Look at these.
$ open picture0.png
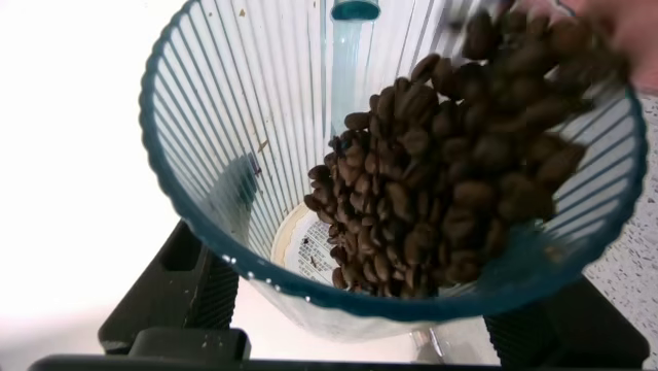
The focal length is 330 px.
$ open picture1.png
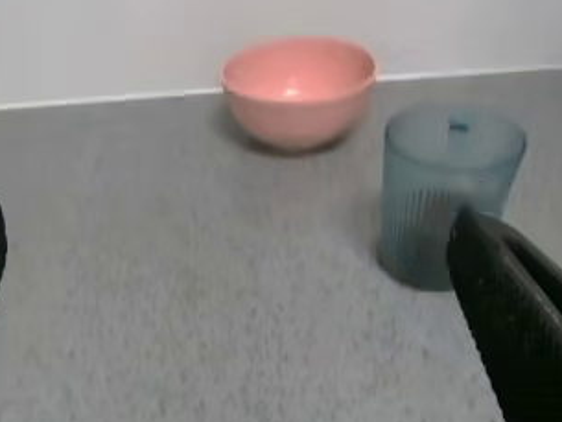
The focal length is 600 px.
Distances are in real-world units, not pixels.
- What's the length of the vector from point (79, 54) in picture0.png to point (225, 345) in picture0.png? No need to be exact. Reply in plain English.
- The distance separating point (79, 54) in picture0.png and point (225, 345) in picture0.png is roughly 40 cm.
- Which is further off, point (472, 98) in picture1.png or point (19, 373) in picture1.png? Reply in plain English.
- Between point (472, 98) in picture1.png and point (19, 373) in picture1.png, the one lying at greater depth is point (472, 98) in picture1.png.
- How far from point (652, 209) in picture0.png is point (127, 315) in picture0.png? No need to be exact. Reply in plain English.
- Point (127, 315) in picture0.png and point (652, 209) in picture0.png sit about 24 cm from each other.
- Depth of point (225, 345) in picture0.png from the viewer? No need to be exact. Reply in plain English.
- Point (225, 345) in picture0.png lies at roughly 6 cm from the camera.
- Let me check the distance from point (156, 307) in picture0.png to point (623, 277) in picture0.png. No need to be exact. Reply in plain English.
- Point (156, 307) in picture0.png and point (623, 277) in picture0.png sit about 27 cm from each other.
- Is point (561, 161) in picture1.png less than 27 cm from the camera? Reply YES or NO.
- NO
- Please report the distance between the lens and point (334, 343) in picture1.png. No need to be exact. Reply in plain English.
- The depth of point (334, 343) in picture1.png is 41 cm.
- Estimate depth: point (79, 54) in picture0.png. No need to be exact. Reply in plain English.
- The z-distance from the camera to point (79, 54) in picture0.png is 34 cm.
